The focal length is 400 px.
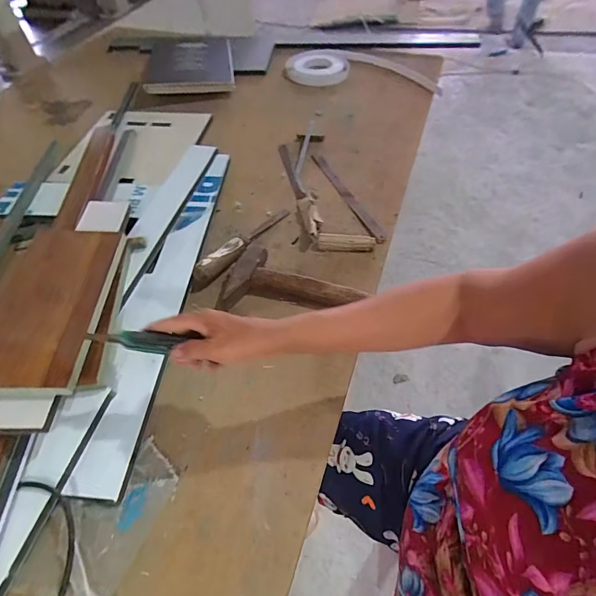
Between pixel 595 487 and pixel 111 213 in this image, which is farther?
pixel 111 213

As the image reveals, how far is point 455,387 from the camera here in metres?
1.112

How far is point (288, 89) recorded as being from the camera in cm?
98.9

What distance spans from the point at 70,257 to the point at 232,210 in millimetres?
309

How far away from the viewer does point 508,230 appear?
1.444 meters

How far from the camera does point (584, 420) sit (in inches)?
9.07

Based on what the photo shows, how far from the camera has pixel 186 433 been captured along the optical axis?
51.9 centimetres

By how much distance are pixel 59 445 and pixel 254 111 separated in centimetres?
81.5

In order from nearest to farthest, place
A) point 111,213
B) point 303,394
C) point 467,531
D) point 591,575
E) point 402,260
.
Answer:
point 591,575, point 467,531, point 303,394, point 111,213, point 402,260

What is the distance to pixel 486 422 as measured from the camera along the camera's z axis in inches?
11.88

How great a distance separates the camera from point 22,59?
3.614 feet

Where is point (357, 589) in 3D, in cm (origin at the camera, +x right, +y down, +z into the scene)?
(12.6, 61.4, 84.2)

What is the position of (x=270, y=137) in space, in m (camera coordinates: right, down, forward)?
(-0.062, -0.362, 0.901)

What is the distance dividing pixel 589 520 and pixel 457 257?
1.277 m

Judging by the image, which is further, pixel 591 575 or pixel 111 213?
pixel 111 213

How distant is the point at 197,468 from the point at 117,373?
0.578 feet

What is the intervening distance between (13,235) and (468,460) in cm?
81.7

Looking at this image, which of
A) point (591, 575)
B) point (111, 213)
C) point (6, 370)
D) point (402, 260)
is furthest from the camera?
point (402, 260)

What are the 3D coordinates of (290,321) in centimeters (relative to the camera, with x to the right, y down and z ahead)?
(-0.8, 2.5, 42.0)

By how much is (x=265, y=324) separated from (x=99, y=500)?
29.2 cm

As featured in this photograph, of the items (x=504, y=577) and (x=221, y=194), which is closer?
(x=504, y=577)

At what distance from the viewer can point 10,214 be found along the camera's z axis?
74.0cm

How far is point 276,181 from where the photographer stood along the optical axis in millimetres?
833
